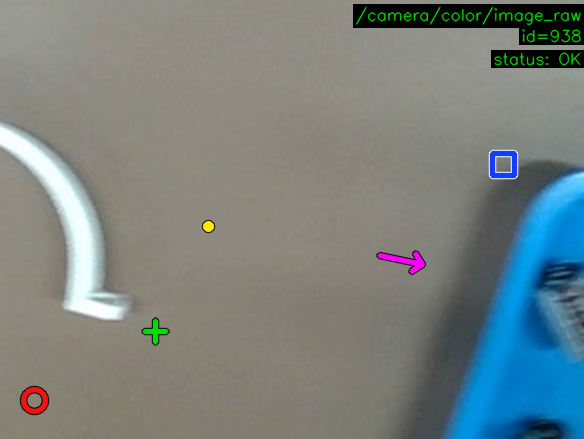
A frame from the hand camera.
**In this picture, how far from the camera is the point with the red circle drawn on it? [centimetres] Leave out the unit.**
48

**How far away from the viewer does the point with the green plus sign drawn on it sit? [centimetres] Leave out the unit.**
48

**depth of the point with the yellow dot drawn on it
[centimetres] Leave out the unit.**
47

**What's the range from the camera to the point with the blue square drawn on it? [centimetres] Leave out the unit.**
49

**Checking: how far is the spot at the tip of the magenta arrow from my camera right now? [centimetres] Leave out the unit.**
49

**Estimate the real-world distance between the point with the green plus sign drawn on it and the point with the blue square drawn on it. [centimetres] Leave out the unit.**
21

